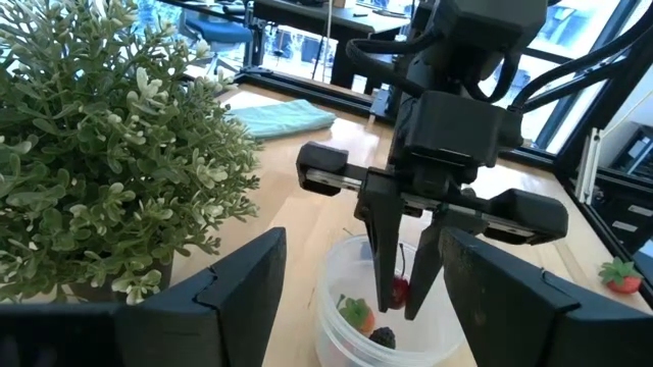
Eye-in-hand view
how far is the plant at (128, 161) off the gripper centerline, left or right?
left: 0.111 m
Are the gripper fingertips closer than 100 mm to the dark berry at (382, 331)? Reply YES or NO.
NO
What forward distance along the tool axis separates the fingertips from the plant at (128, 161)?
about 0.062 m
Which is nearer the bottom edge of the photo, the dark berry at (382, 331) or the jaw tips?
the dark berry at (382, 331)
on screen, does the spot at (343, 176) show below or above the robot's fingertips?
above
